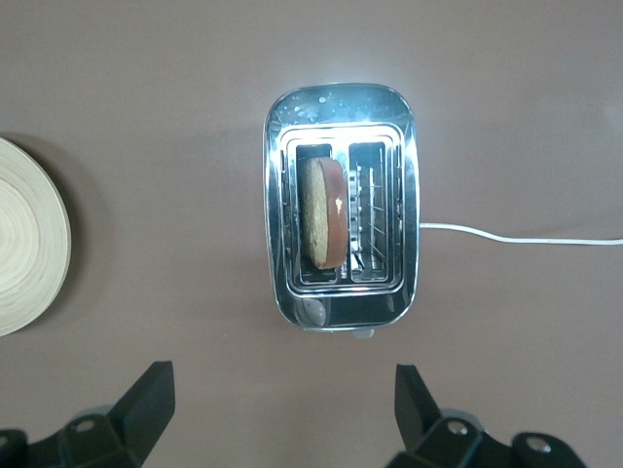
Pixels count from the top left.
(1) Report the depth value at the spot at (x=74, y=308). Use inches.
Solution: Approximately 22.7in
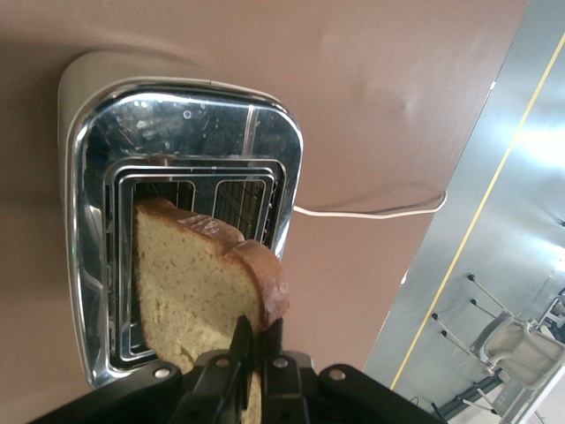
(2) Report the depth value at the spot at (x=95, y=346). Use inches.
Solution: Approximately 9.1in
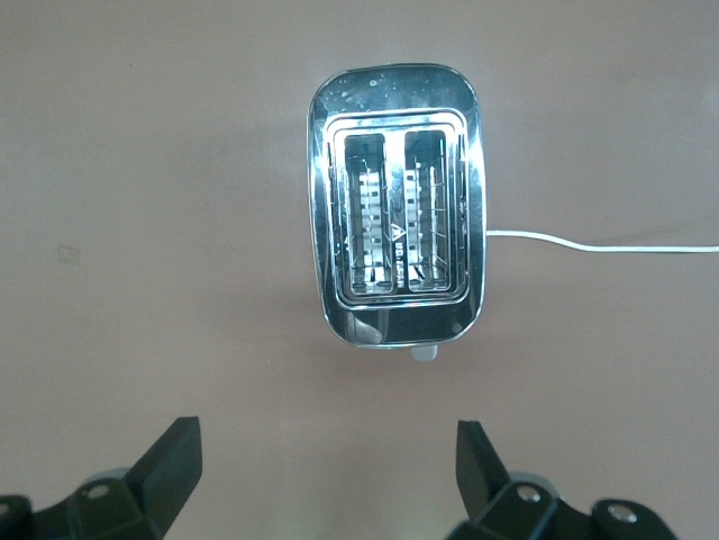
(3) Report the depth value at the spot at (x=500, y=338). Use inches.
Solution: Approximately 23.1in
